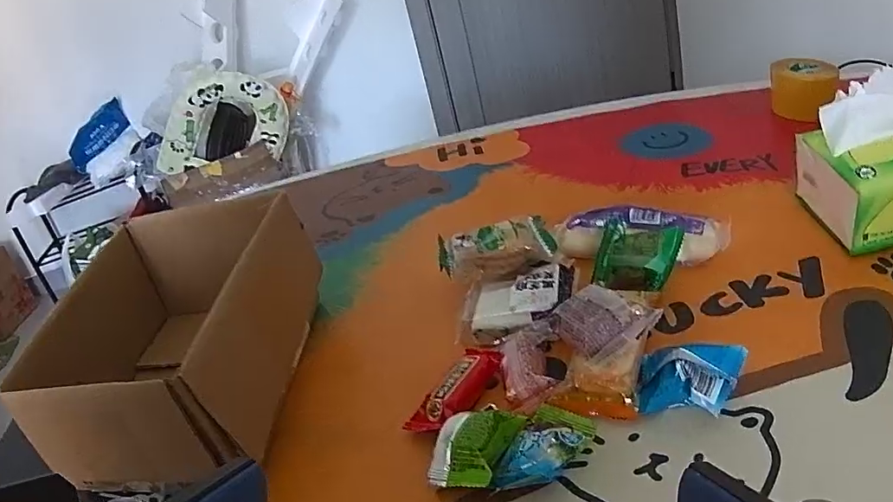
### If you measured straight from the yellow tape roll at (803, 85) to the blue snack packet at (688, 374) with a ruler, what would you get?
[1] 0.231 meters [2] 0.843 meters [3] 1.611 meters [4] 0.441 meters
4

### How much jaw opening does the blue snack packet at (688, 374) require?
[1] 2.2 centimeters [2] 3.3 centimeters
2

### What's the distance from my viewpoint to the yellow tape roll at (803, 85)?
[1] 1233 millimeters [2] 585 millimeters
2

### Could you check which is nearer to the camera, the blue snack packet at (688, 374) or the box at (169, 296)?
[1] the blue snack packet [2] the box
1

